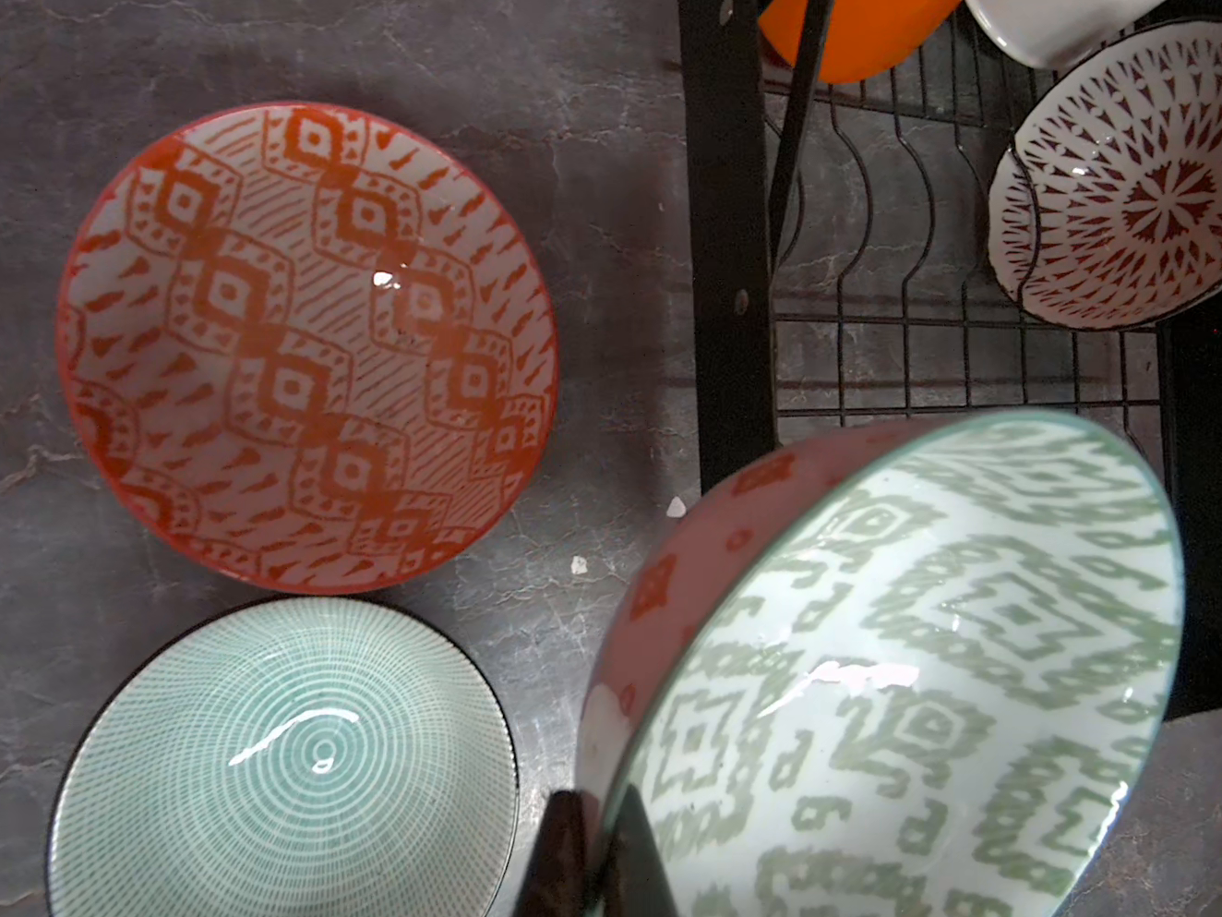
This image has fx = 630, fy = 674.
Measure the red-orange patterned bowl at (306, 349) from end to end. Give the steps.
Actual size: about 11.5 cm
Edge pixels: (307, 103), (307, 592)
Apparent size = 592 - 103 = 489 px
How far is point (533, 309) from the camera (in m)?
0.18
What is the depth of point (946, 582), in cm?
12.5
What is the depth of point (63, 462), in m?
0.20
